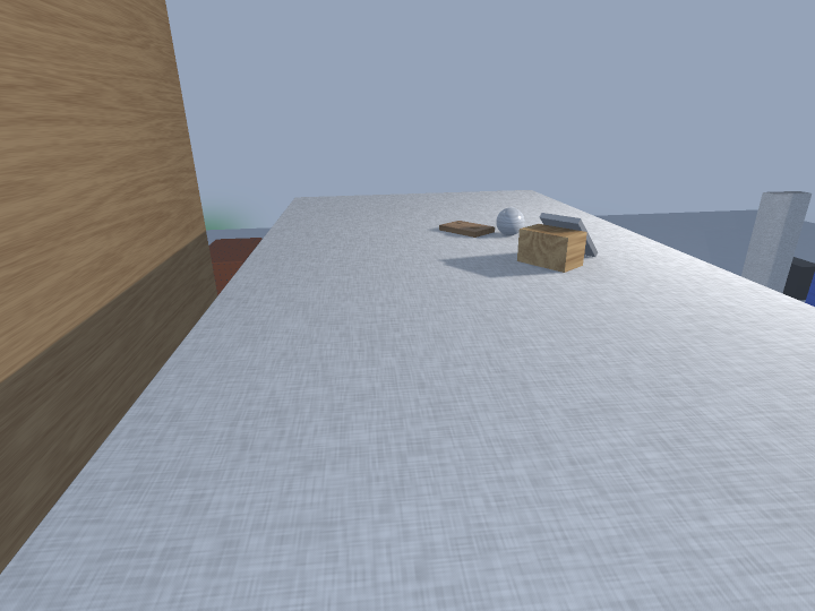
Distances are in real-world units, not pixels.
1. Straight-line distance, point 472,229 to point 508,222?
5.6 cm
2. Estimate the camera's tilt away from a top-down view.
68°
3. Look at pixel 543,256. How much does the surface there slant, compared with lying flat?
90°
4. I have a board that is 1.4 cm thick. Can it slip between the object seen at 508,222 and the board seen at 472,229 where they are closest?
No
